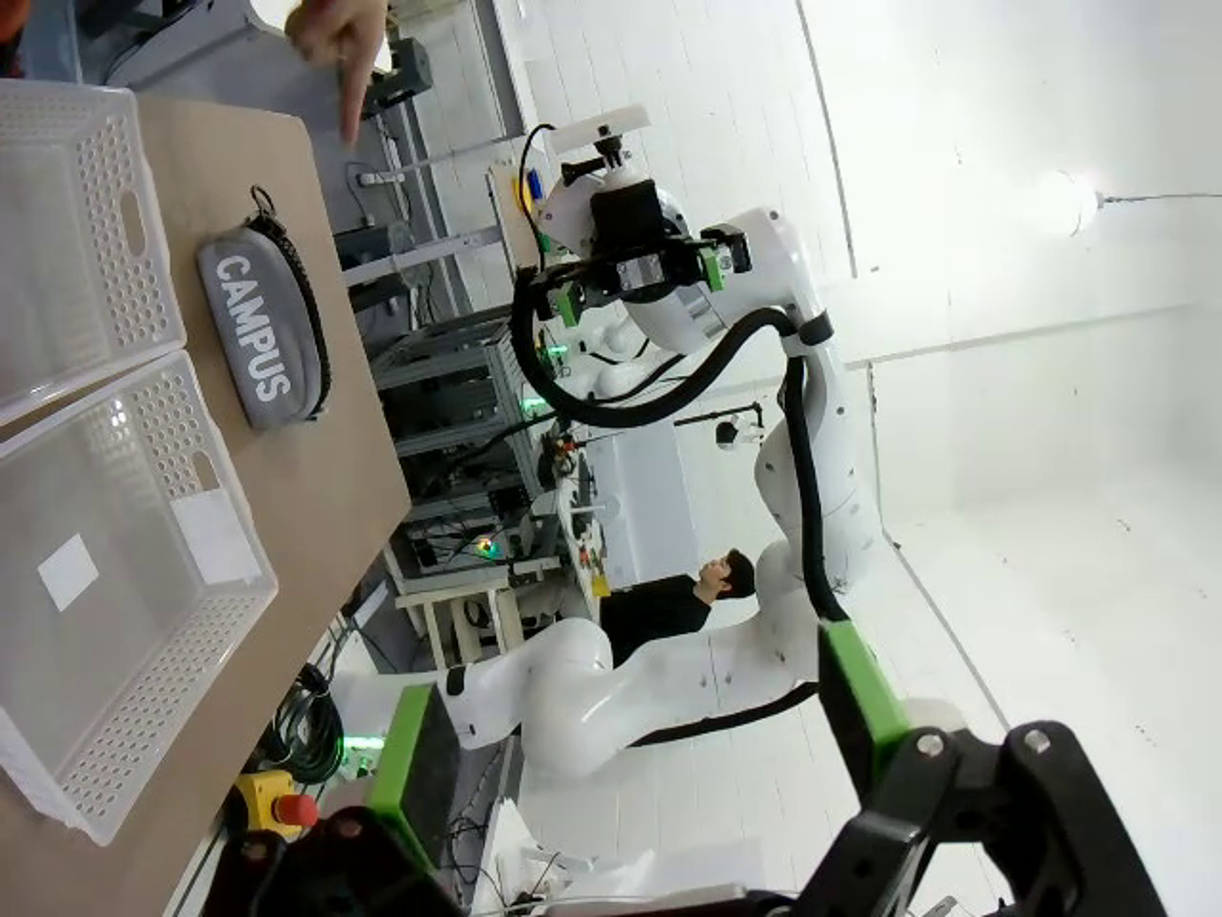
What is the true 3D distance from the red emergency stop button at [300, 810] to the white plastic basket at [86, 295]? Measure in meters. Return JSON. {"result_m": 0.544}
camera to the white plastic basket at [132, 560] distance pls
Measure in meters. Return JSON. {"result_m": 0.437}
